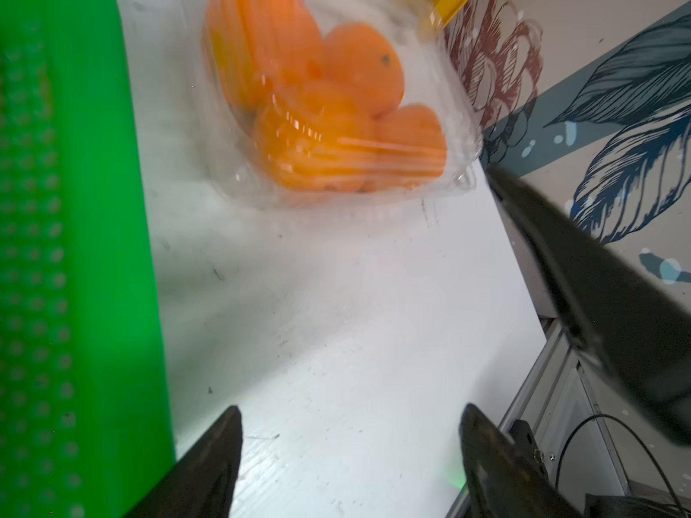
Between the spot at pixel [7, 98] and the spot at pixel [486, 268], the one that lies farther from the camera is the spot at pixel [486, 268].
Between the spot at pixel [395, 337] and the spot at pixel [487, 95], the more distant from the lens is the spot at pixel [487, 95].
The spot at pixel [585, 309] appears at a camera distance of 8 cm.
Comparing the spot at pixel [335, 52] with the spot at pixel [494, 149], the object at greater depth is the spot at pixel [494, 149].
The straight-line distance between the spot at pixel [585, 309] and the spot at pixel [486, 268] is 30 cm.
